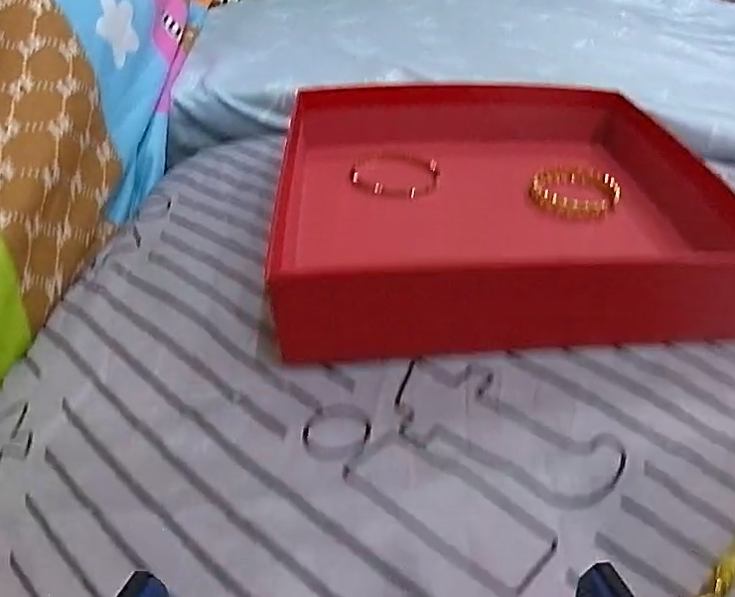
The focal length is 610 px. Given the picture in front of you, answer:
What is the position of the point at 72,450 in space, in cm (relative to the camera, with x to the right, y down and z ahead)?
(-12.1, 5.8, 22.3)

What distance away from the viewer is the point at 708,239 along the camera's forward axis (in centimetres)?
31.2

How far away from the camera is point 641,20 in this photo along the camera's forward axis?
76.0cm

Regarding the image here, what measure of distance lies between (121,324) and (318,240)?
11.6 centimetres

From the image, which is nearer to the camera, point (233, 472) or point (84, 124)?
point (233, 472)

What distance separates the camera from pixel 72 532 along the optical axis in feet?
0.63

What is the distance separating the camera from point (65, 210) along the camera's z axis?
326 millimetres

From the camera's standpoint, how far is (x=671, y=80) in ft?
1.68

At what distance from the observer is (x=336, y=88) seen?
42.0 centimetres

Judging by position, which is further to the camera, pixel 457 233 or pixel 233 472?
pixel 457 233

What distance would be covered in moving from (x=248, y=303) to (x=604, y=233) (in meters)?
0.20

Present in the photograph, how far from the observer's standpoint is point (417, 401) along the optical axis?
240 millimetres

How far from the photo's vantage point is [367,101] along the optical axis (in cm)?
42.7

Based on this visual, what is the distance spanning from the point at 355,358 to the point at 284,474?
6.3 cm

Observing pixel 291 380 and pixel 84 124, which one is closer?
pixel 291 380

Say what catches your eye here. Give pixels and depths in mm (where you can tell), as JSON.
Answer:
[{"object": "chunkier gold bracelet", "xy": [575, 191]}, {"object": "shallow red tray", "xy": [525, 313], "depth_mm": 245}, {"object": "thin reddish-gold bangle", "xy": [394, 174]}]

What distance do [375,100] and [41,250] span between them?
0.25 meters

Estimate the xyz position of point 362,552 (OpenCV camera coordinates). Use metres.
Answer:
(-0.002, 0.082, 0.186)
